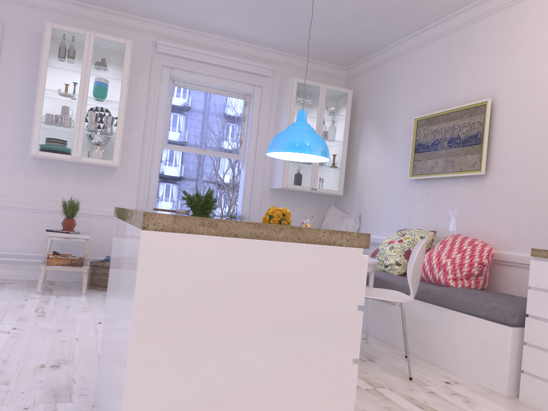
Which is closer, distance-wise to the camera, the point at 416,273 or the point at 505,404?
the point at 505,404

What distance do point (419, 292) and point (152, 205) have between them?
319 centimetres

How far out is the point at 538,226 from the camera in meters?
3.42

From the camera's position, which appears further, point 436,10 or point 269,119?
point 269,119

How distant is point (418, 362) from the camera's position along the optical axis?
126 inches

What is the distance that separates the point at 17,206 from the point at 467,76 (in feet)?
14.8

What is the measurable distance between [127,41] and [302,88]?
2.00 meters

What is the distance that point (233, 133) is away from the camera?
583 centimetres

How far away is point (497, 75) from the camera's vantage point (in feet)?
12.8

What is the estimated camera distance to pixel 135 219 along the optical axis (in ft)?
4.34

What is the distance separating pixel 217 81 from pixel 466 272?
11.7 ft

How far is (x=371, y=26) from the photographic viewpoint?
4.87 metres

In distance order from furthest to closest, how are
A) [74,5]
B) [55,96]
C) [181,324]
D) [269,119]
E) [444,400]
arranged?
[269,119] > [74,5] > [55,96] > [444,400] > [181,324]

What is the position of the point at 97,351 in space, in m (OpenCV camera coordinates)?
(-1.02, 0.84, 2.73)

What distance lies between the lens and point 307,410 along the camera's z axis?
1326 millimetres

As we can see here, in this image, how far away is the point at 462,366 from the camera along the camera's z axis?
2970 mm

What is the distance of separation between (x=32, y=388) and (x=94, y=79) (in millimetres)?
3410

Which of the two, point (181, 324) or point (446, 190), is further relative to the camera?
point (446, 190)

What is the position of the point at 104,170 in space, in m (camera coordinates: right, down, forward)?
(-1.84, -0.37, 5.14)

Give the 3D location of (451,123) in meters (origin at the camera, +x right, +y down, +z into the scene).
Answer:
(1.60, -0.74, 4.26)

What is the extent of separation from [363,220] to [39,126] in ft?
11.7

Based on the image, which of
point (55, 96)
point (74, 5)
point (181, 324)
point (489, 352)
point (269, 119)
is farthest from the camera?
point (269, 119)

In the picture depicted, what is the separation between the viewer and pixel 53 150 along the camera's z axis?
4.59m
